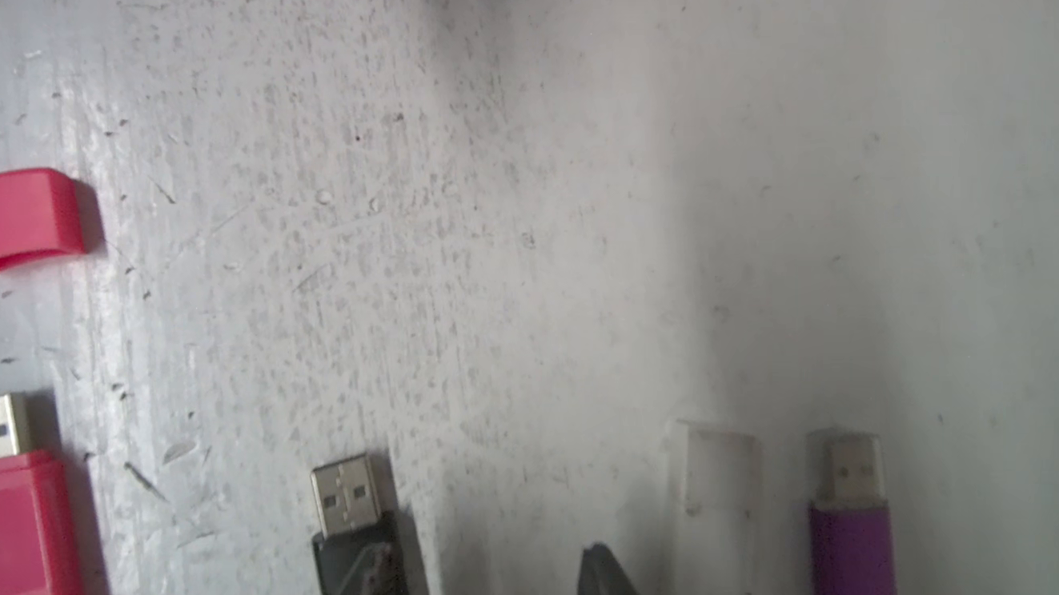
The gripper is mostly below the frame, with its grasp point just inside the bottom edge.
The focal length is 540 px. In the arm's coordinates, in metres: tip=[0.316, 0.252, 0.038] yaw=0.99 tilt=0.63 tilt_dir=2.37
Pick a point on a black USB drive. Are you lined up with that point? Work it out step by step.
Black USB drive: pixel (355, 516)
Going straight down, the gripper lands at: (472, 530)
Offset right in the image ≈ -0.025 m
Offset up in the image ≈ 0.004 m
Image right, in the arm's axes = (cos(yaw), sin(yaw)) = (cos(0.99), sin(0.99)) = (0.549, 0.836)
Image up, in the arm's axes = (-sin(yaw), cos(yaw)) = (-0.836, 0.549)
Move = offset right × image right + offset up × image up = -0.025 × (0.549, 0.836) + 0.004 × (-0.836, 0.549) = (-0.017, -0.019) m
Target = tip + move = (0.316, 0.252) + (-0.017, -0.019) = (0.299, 0.233) m
Distance to move = √((-0.017)² + (-0.019)²) = 0.025 m
Lined up (within 0.02 m)? 0.025 ≥ 0.02, so no
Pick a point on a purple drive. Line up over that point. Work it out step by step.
Purple drive: pixel (854, 539)
Going straight down, the gripper lands at: (472, 530)
Offset right in the image ≈ 0.087 m
Offset up in the image ≈ -0.001 m
Image right, in the arm's axes = (cos(yaw), sin(yaw)) = (cos(0.99), sin(0.99)) = (0.549, 0.836)
Image up, in the arm's axes = (-sin(yaw), cos(yaw)) = (-0.836, 0.549)
Move = offset right × image right + offset up × image up = 0.087 × (0.549, 0.836) + (-0.001) × (-0.836, 0.549) = (0.049, 0.072) m
Target = tip + move = (0.316, 0.252) + (0.049, 0.072) = (0.365, 0.324) m
Distance to move = √(0.049² + 0.072²) = 0.087 m
Lined up before the move (within 0.02 m)? 0.087 ≥ 0.02, so no
